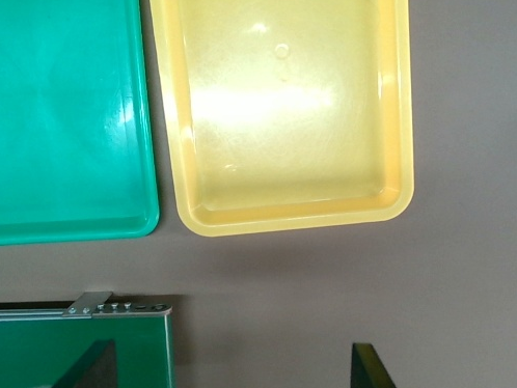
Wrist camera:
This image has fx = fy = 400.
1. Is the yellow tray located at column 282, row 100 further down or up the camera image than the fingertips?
Up
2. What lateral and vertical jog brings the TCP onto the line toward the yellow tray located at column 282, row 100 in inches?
Right 1.4 inches and up 5.7 inches
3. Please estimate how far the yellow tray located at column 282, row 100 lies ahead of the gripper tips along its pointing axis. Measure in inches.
12.1 inches
